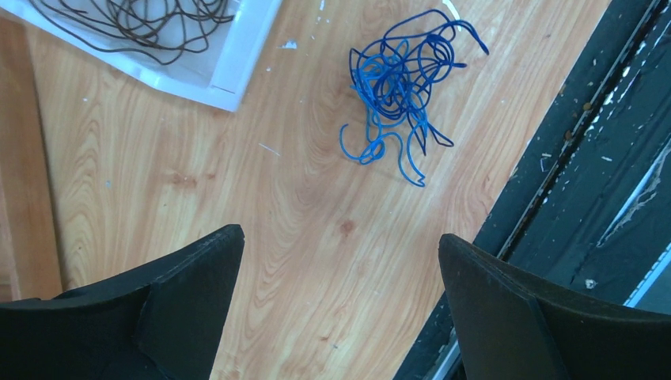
Query: How far from the camera would you say the spot at [188, 163] is, in m? Leave out the unit.
Result: 0.332
Query: What distance is there between the spot at [324, 226] and the spot at [480, 144], in m? Leave out the unit.
Result: 0.163
Query: What's the distance from my viewpoint to the spot at [324, 226], in m? Leave out the unit.
Result: 0.336
Query: Using depth, how far is the spot at [623, 351] from the spot at [417, 256], in m? Leave out the unit.
Result: 0.287
Query: Camera-to-spot at [417, 256] range, in m? Leave out the unit.
Result: 0.335
Query: distance camera the spot at [623, 351]
Answer in m. Leave out the unit.
Result: 0.052
Query: From the viewpoint of this shot, is the spot at [375, 18] under 0.14 metres away?
Result: no
Query: What is the Euclidean distance between the spot at [563, 18] and the spot at [375, 18], in m? Leave out the unit.
Result: 0.151
